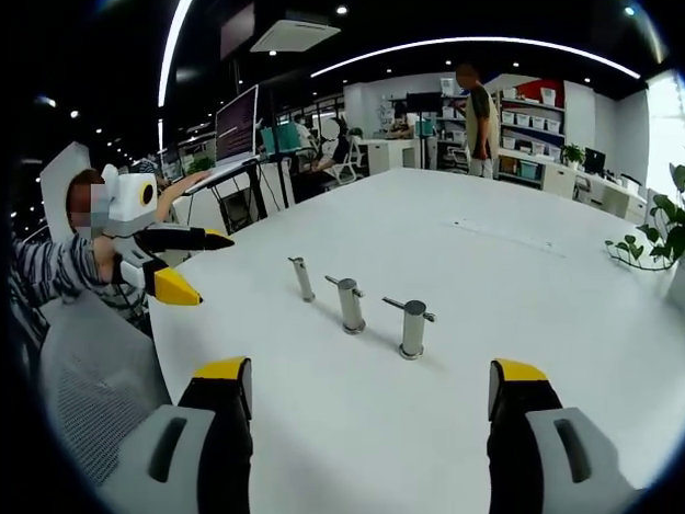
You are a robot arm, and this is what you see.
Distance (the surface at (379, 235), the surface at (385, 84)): 605 centimetres
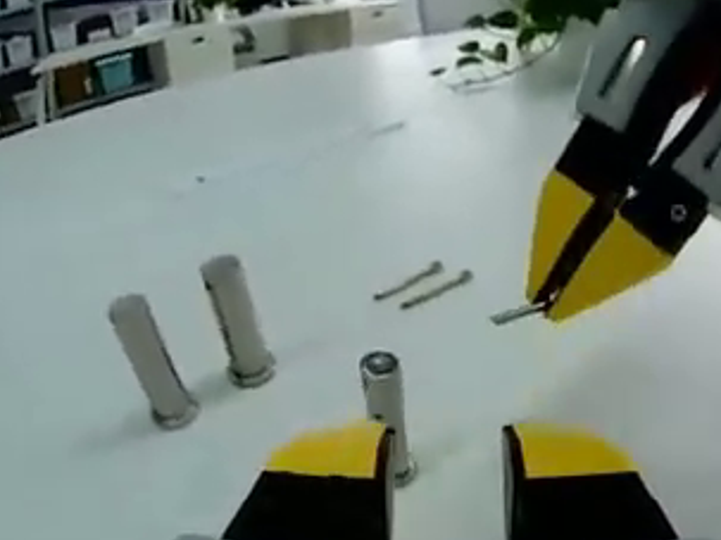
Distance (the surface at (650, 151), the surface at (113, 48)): 346 centimetres
